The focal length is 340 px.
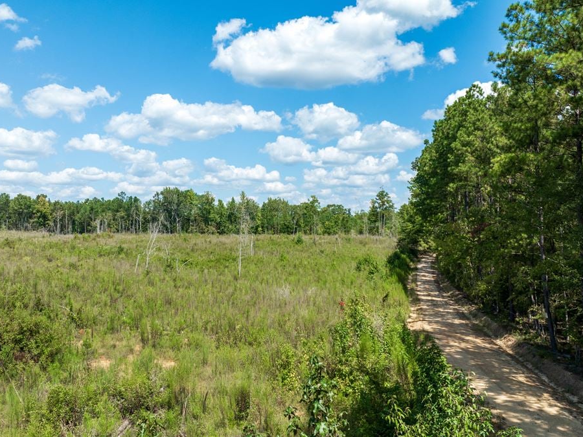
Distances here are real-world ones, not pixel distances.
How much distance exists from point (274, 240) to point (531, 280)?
40.9 metres

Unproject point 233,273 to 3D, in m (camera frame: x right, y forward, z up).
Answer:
(-4.19, 24.77, -3.98)

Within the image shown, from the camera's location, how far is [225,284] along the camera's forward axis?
2085 cm

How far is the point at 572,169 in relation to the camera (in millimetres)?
10342

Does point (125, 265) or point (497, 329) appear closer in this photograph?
point (497, 329)

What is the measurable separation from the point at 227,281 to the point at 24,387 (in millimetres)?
13710

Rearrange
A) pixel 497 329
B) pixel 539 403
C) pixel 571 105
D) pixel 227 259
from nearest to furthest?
1. pixel 539 403
2. pixel 571 105
3. pixel 497 329
4. pixel 227 259

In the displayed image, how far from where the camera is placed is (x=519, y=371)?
10704 mm

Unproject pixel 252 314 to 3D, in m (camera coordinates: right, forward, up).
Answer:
(-1.71, 14.91, -4.16)

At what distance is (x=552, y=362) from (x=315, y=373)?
9403 mm

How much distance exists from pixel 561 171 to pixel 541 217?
1.73m

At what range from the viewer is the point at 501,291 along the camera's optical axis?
17.9 m

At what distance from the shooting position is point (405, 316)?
16.7 m

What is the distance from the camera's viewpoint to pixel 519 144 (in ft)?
38.6

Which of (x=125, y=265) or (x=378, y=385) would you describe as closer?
(x=378, y=385)

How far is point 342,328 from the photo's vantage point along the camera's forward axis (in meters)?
10.7

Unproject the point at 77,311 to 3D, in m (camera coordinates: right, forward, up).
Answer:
(-8.47, 13.55, -3.67)

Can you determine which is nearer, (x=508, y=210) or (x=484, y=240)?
(x=508, y=210)

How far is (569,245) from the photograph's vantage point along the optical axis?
943cm

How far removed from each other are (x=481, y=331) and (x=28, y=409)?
16.6 m

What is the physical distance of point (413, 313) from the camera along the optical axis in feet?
60.1

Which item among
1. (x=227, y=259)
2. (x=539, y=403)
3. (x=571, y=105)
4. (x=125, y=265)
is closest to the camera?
(x=539, y=403)

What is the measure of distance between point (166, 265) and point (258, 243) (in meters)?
22.7
